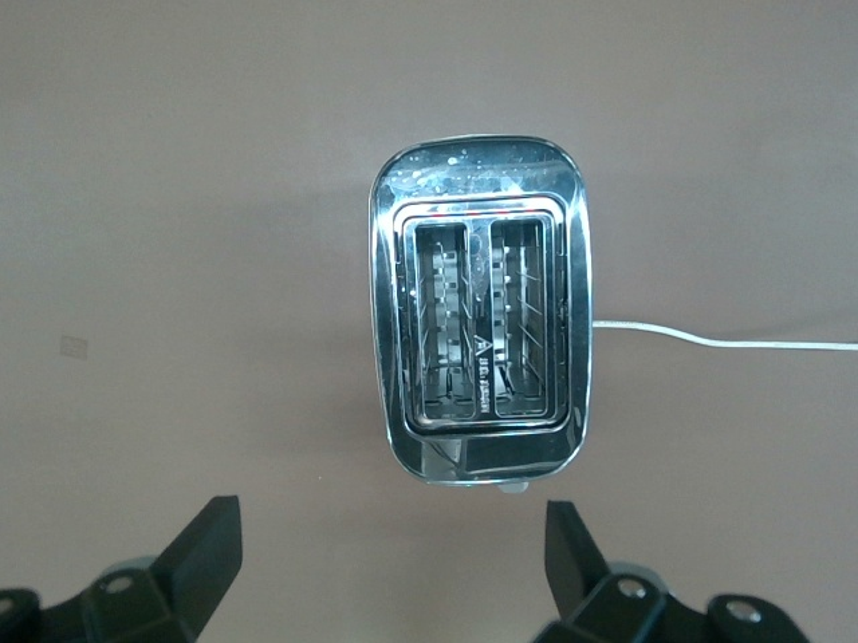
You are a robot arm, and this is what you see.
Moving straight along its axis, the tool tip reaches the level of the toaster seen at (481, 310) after 213 mm.
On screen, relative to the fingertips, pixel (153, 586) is lower.
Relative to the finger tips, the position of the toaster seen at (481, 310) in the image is higher.
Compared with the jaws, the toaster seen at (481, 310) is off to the right.
